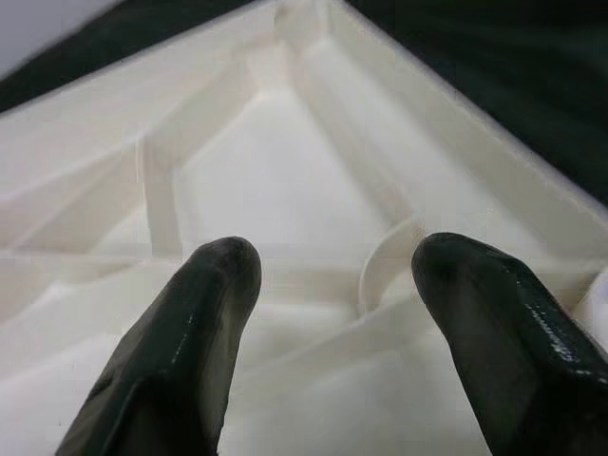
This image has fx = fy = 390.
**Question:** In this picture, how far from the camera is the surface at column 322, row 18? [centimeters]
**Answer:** 26.8 cm.

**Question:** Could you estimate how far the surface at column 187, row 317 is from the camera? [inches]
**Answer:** 2.5 in.

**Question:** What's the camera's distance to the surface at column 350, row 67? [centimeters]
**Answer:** 24.0 cm.

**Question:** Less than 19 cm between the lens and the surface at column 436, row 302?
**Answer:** Yep.

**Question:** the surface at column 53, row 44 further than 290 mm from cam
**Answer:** Yep.

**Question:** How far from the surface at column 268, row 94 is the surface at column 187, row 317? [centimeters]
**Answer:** 21.1 cm.

